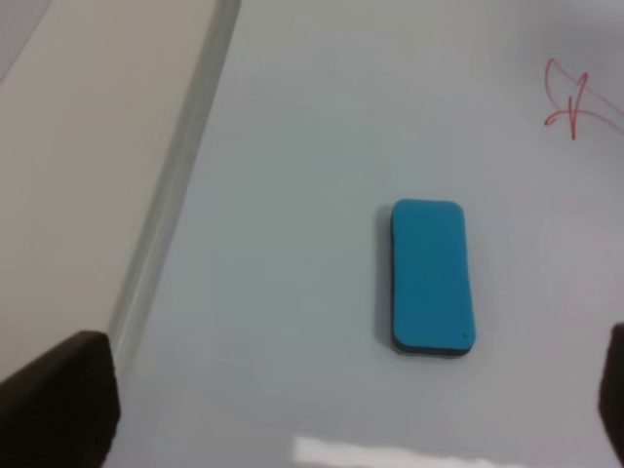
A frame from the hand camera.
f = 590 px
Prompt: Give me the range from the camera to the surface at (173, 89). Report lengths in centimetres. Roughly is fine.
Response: Estimated at 46 centimetres.

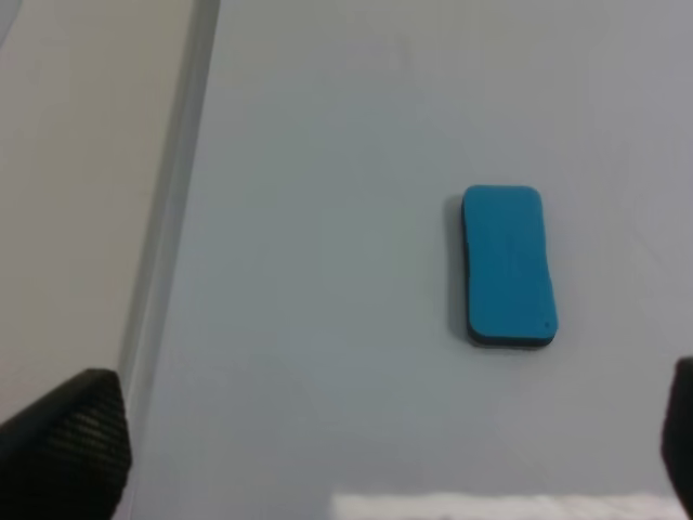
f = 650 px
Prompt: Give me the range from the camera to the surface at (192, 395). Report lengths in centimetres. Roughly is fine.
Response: Estimated at 34 centimetres.

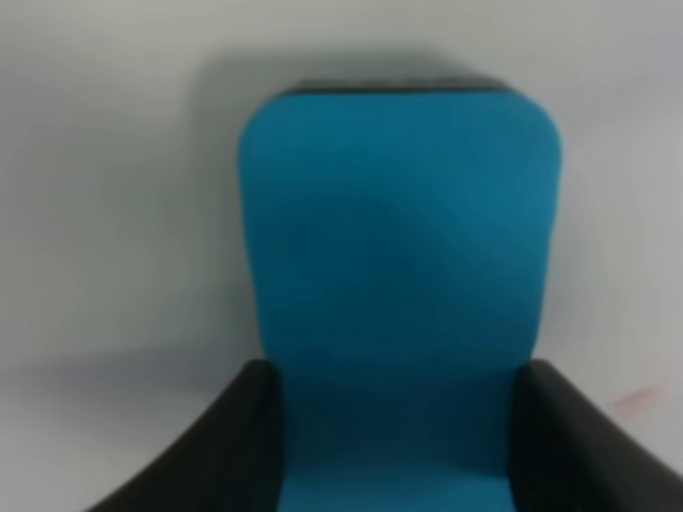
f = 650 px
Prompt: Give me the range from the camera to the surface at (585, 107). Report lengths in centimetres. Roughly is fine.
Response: Estimated at 12 centimetres.

